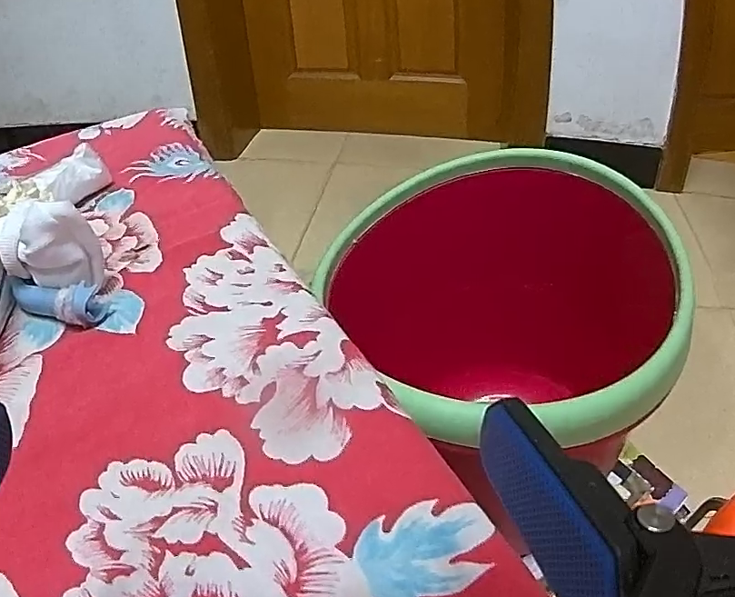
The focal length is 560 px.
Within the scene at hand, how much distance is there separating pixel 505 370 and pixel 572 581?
0.468m

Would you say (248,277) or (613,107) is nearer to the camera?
(248,277)

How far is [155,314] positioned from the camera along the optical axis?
0.271 metres

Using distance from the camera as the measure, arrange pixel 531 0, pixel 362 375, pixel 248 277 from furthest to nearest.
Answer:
pixel 531 0
pixel 248 277
pixel 362 375

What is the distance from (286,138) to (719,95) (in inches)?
56.39

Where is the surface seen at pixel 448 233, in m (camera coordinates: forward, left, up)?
(0.445, -0.066, 0.051)

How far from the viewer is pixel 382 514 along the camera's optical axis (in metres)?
0.192

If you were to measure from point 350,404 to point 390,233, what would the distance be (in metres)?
0.214

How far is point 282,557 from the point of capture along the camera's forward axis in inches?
7.01

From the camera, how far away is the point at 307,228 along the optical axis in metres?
1.316

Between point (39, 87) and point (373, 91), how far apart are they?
3.618ft

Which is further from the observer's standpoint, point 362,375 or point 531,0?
point 531,0

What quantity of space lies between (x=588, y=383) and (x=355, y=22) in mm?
1332

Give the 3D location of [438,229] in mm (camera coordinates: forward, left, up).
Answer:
(442, -57, 54)

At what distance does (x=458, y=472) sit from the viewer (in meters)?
0.275

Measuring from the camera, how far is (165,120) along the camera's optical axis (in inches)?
18.77

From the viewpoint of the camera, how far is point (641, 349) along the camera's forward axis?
1.238ft

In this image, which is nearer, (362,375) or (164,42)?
(362,375)

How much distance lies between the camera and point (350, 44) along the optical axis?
1.517m

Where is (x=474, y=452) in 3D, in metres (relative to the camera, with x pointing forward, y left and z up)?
(0.260, -0.053, -0.074)

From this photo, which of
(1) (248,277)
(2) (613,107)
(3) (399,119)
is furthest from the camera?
(3) (399,119)

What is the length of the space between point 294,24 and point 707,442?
1.488m

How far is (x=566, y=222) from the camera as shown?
1.367 ft
